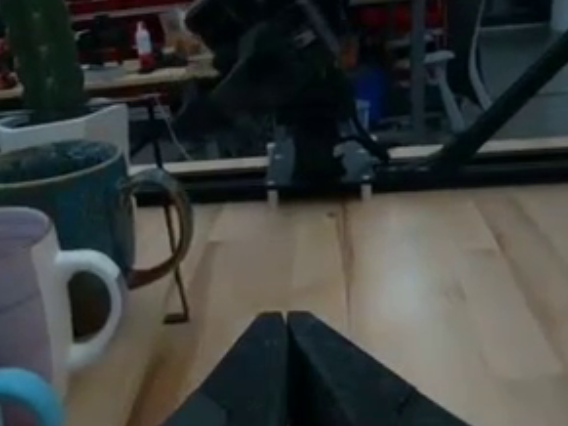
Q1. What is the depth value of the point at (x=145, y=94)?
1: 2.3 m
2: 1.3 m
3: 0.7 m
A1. 1: 2.3 m

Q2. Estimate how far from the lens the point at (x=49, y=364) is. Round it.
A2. 0.3 m

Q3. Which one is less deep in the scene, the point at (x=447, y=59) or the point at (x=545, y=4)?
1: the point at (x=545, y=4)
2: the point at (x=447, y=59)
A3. 2: the point at (x=447, y=59)

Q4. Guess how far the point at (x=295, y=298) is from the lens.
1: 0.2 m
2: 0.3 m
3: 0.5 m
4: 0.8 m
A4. 3: 0.5 m

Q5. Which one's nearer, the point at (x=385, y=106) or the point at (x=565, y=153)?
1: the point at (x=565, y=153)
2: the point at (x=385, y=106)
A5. 1: the point at (x=565, y=153)

